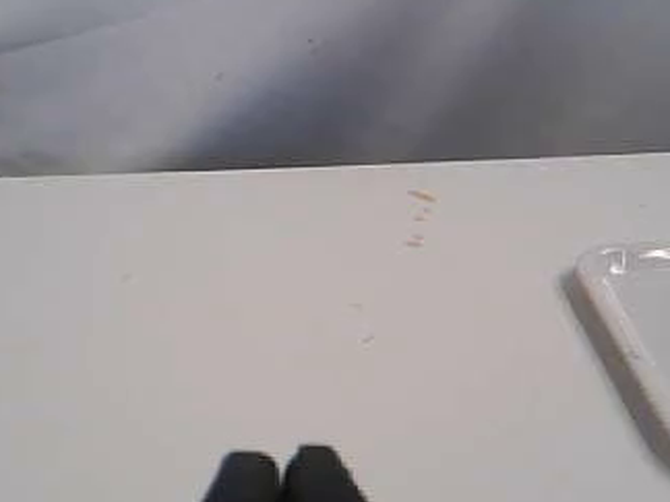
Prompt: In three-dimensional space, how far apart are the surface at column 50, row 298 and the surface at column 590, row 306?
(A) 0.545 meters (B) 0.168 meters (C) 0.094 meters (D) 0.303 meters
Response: (D) 0.303 meters

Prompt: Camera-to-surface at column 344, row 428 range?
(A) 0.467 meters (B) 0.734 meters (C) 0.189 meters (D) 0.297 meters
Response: (A) 0.467 meters

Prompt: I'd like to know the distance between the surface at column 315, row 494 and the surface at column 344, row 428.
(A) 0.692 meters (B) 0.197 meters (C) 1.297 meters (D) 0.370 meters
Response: (D) 0.370 meters

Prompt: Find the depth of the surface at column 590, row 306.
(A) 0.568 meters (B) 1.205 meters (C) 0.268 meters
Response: (A) 0.568 meters

